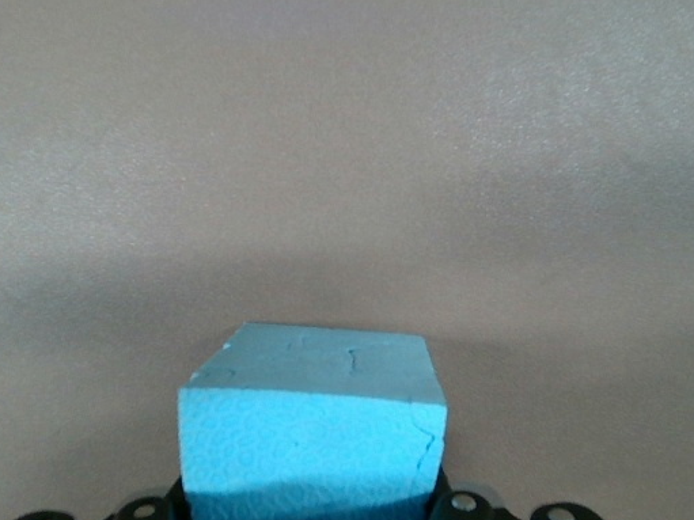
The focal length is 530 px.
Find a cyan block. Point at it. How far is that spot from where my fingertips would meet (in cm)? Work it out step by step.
Where the fingertips would meet: at (319, 451), depth ≈ 16.4 cm
Cyan block: at (313, 426), depth ≈ 11.5 cm
Ahead = object depth − fingertip depth = 11.5 − 16.4 = -4.9 cm
Right of the fingertips ≈ 0.2 cm
Down from the fingertips ≈ -2.3 cm
Total distance = √(ahead² + right² + down²) = √((-4.9)² + 0.2² + (-2.3)²) = 5.4 cm
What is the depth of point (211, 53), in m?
0.163
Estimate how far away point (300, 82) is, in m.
0.164
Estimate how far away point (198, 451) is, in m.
0.116
